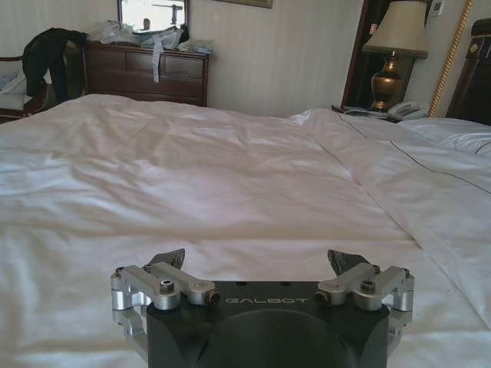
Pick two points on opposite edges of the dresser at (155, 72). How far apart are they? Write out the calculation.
Actual span: about 116.1 cm
Opposite edges: (83, 66), (207, 78)
Span in the image = sqrt((207 - 83)^2 + (78 - 66)^2) = 125 px
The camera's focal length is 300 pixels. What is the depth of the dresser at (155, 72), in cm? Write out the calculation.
Depth = focal length * actual span / span in the image = 300 * 116.1 / 125 = 278.6 cm
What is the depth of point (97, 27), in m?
2.778
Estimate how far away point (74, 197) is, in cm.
54.5
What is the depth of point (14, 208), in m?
0.493
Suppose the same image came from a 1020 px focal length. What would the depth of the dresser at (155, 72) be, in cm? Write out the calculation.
Depth = focal length * actual span / span in the image = 1020 * 116.1 / 125 = 947.4 cm
